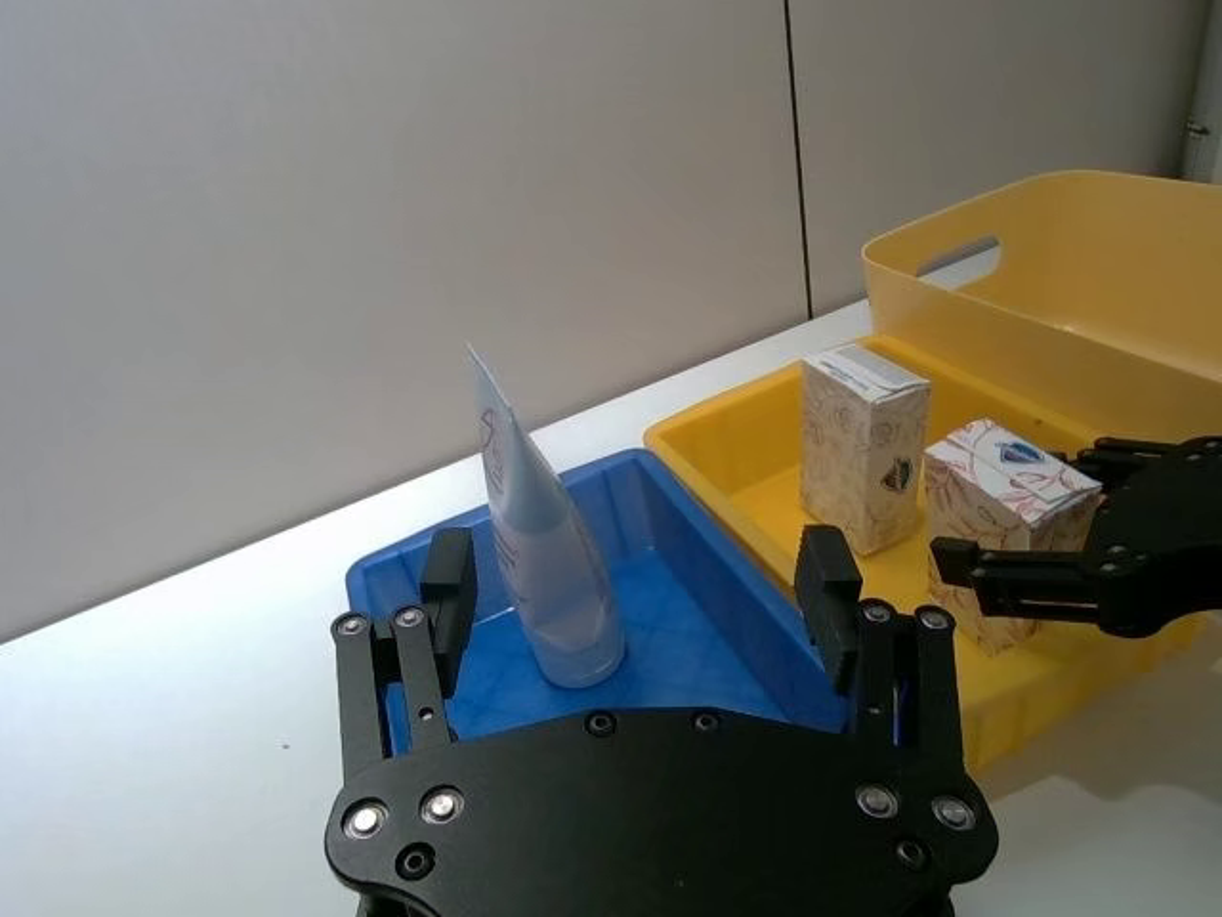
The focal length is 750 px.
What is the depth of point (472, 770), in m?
0.11
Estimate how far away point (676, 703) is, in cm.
36.0
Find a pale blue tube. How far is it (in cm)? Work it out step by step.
Pixel: (539, 556)
Opposite edges: (494, 533), (572, 501)
Size in the image = √((572 - 494)² + (533 - 501)²) = 84 px
Actual size ≈ 3.8 cm
Distance from the camera = focal length × actual size / size in the image = 750 × 3.8 / 84 = 33.9 cm
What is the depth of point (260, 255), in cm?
45.6
